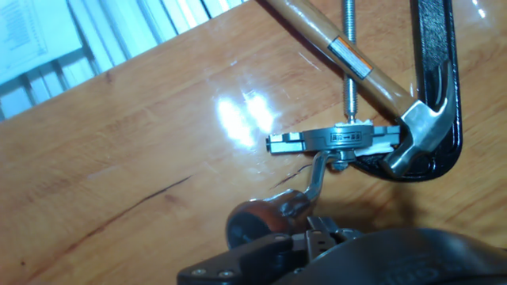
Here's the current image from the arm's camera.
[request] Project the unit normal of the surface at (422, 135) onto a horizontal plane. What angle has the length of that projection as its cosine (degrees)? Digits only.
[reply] 87
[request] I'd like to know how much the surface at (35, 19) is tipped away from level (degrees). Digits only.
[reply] 9
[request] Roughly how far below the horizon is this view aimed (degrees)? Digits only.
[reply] 87
